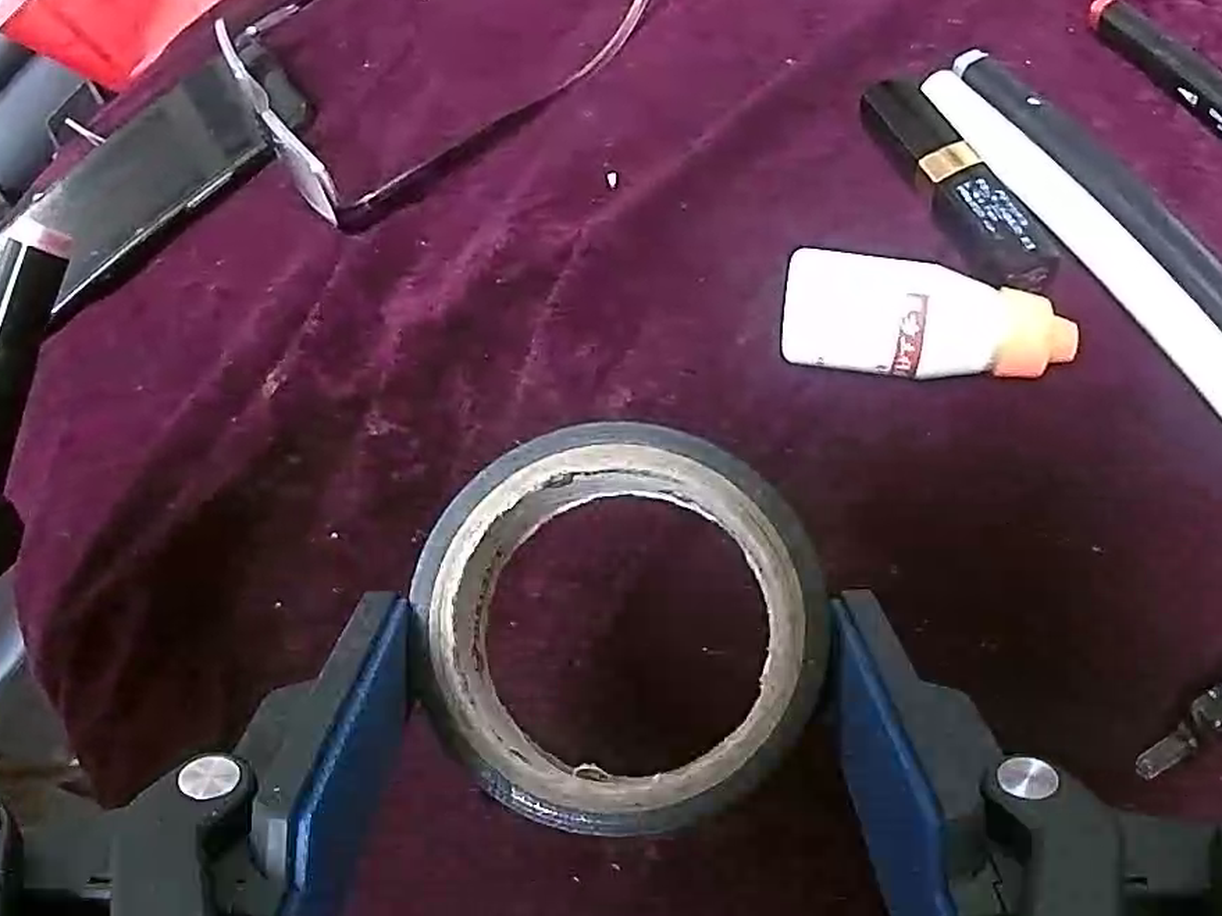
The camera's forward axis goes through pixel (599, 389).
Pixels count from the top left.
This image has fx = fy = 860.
Q: Please provide the camera-relative position of the tape roll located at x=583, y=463 as an (x, y, z) triple in cm, using the convention x right, y down, z forward.
A: -0.3, 0.9, 11.9
